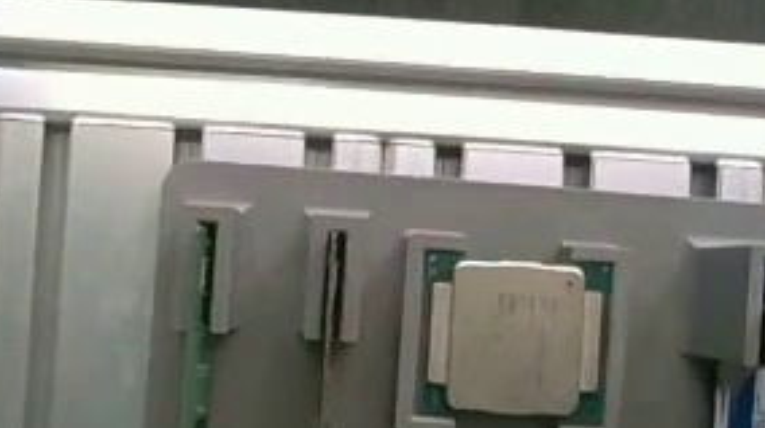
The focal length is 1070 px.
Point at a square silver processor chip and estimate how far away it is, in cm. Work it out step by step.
Pixel: (515, 362)
Edge pixels: (511, 412), (520, 264)
Apparent span = sqrt((520 - 511)**2 + (412 - 264)**2) = 148 px
Real span ~ 4.2 cm
Depth = focal length * real span / apparent span = 1070 * 4.2 / 148 = 30.4 cm
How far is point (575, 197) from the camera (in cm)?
32.0
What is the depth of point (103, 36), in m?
0.325
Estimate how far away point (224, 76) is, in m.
0.329
